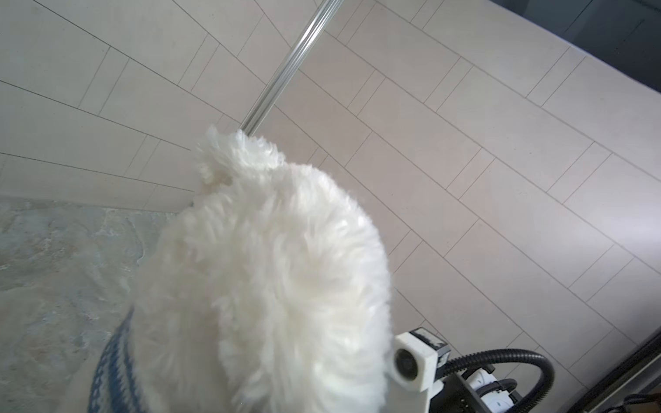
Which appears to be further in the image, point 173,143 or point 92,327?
point 173,143

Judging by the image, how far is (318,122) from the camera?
0.85 metres

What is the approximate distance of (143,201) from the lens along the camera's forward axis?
0.78 m

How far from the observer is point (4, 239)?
457mm

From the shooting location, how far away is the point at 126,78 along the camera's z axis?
1.897 feet

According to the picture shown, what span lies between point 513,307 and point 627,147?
383mm

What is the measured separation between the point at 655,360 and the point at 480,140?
0.50m

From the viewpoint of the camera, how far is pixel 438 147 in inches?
29.44

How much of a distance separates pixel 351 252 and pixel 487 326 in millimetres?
747

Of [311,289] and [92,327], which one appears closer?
[311,289]

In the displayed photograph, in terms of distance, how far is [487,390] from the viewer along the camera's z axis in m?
0.08

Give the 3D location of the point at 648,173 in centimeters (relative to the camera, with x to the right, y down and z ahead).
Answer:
(63.5, -6.1, 62.3)

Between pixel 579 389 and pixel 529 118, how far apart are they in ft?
1.80

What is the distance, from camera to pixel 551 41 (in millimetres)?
697

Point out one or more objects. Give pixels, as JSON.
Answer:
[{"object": "fur", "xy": [266, 277]}]

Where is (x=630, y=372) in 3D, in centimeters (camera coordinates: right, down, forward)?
(55.8, 28.9, 56.4)

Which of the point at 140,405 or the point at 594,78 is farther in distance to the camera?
the point at 594,78

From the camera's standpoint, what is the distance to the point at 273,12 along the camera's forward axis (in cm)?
74.0
